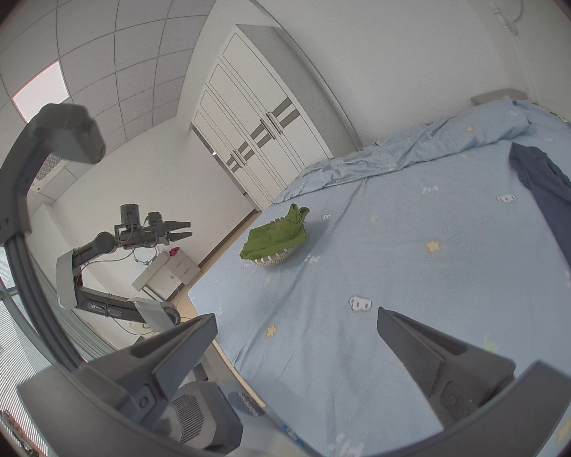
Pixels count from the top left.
I need the depth offset of the spot at pixel (187, 127) relative to the spot at pixel (203, 121), please. Answer in cm. Digits only.
121
Quick one: depth of the spot at pixel (432, 245) (cm)? Digits only.
30
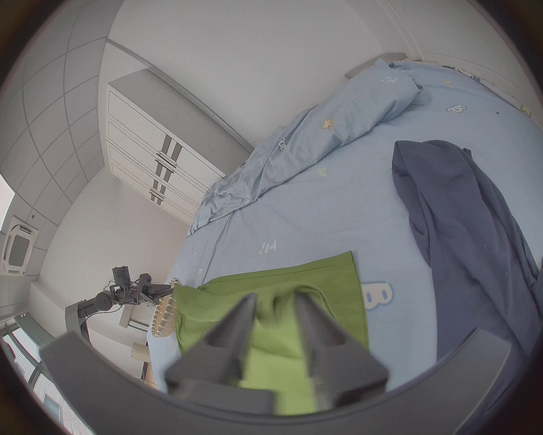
Quick one: depth of the spot at pixel (327, 209) (cm)? Digits only.
27
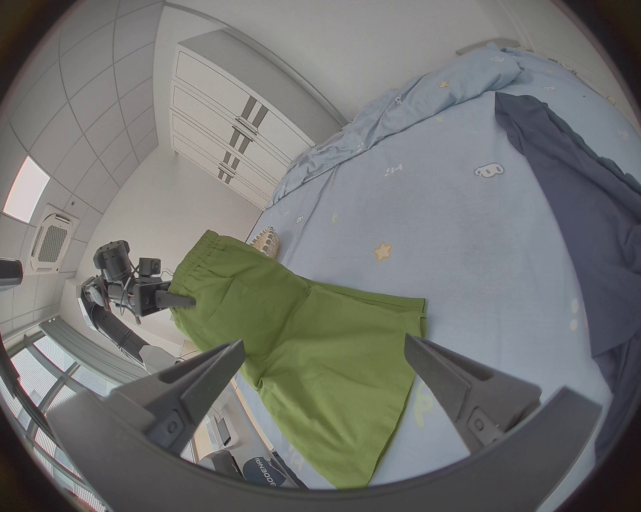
Quick one: depth of the spot at pixel (419, 110) (cm)? Digits only.
39
